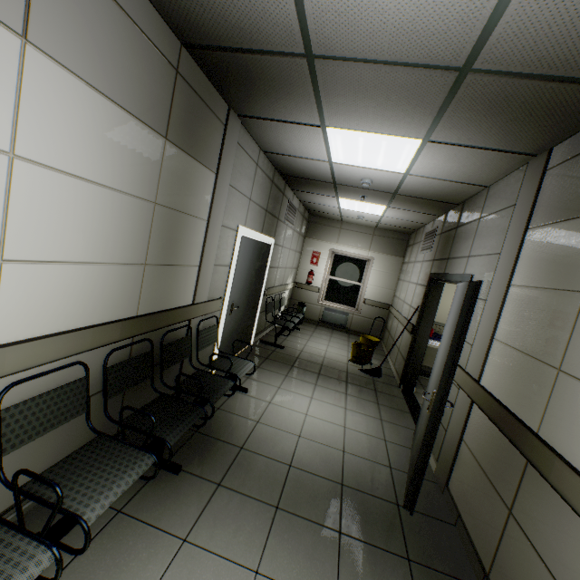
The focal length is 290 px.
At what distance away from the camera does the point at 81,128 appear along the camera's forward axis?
1.61 metres

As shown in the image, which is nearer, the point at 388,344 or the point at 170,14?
the point at 170,14

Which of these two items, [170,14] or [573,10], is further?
[170,14]

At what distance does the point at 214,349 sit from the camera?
4.14 metres

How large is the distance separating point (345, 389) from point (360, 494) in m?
2.22

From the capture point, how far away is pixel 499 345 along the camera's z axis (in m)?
2.52

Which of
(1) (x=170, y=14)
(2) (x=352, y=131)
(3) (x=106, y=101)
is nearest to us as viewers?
(3) (x=106, y=101)

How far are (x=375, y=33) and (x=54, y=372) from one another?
2759 millimetres

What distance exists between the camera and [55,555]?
49.9 inches

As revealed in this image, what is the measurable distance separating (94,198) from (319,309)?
25.4 ft

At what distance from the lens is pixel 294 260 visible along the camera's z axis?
8367 millimetres

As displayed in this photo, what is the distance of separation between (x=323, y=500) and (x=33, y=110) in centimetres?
321

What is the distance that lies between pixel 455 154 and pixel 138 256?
3134mm

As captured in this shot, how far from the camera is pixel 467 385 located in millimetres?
2812

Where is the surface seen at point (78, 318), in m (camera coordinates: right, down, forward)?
(-1.38, 0.19, 1.89)

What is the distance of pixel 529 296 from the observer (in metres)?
2.28

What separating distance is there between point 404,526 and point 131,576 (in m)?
1.99

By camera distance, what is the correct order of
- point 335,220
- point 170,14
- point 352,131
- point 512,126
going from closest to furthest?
point 170,14, point 512,126, point 352,131, point 335,220

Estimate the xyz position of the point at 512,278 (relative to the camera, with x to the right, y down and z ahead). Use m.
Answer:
(1.98, -0.10, 2.58)

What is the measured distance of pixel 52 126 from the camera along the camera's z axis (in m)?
1.47

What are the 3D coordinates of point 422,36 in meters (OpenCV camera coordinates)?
(0.75, -1.42, 1.63)

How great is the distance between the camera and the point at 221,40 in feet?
6.64

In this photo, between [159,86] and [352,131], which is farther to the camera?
[352,131]
